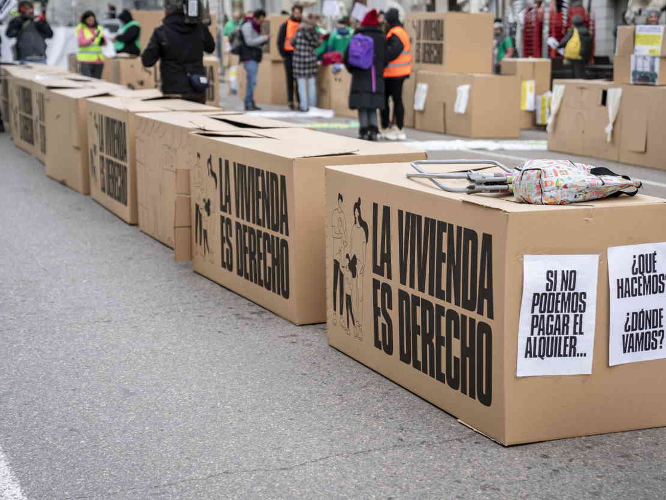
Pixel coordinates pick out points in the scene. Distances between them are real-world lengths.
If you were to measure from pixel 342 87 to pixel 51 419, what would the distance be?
15556 millimetres

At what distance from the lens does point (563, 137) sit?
527 inches

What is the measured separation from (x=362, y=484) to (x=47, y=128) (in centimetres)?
865

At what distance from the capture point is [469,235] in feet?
12.6

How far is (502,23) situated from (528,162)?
2135 centimetres

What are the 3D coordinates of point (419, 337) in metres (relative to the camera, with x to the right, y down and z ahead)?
(0.36, 0.37, 4.28)

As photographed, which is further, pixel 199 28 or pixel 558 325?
pixel 199 28

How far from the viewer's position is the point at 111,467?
145 inches

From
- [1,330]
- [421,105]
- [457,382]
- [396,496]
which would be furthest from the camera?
[421,105]

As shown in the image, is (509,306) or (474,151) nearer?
(509,306)

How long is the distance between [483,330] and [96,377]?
6.22ft

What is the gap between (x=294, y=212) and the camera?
17.5 ft

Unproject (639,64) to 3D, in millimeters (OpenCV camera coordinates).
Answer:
(3523, -2127, 11691)

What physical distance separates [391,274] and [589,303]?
1.00 meters

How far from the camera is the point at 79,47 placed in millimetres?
19861

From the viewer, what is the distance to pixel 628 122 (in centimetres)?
1200

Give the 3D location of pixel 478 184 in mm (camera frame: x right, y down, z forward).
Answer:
(571, -254, 3988)

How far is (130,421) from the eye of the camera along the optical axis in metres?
4.15

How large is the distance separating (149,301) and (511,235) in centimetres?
305

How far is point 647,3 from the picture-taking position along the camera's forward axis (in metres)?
17.7

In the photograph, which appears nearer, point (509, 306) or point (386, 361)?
point (509, 306)

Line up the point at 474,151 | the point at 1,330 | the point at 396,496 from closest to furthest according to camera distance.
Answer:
the point at 396,496 < the point at 1,330 < the point at 474,151

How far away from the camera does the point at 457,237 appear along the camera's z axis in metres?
3.94
